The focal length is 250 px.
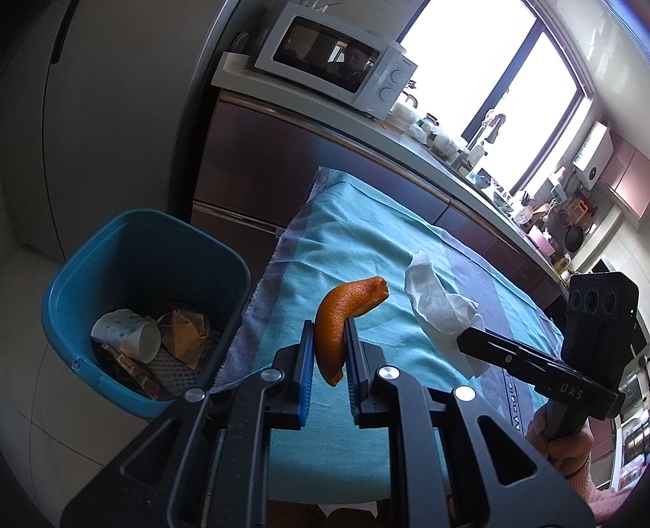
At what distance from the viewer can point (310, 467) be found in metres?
0.109

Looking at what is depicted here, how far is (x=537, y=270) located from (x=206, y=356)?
5.172ft

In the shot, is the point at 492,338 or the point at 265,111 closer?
the point at 492,338

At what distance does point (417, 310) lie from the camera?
0.152 metres

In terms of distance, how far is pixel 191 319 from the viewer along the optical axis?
0.917ft

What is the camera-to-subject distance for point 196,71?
32.5 cm

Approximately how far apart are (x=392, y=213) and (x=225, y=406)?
0.403 m

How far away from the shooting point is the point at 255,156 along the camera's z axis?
1.844 feet

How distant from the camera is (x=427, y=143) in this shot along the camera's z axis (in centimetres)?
108.7

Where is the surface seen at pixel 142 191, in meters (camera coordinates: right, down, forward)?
(-0.460, -0.176, 0.476)

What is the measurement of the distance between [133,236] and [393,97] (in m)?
0.791

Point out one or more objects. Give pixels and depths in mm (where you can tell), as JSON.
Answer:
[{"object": "curved orange peel", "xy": [345, 312], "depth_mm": 119}, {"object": "white microwave", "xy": [336, 61], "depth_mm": 557}, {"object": "counter", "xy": [433, 162]}, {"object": "blue trash bin", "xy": [134, 243], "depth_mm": 237}, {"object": "tissue", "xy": [437, 300], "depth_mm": 149}, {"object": "table", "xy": [365, 227], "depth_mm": 320}]

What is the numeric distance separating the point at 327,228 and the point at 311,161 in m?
0.375

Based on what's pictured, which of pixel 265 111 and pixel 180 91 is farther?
pixel 265 111

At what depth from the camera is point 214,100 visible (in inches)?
18.21

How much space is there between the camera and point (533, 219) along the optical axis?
1375mm

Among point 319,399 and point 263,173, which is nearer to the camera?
point 319,399

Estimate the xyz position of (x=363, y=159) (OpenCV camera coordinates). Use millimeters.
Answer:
(90, -263, 596)
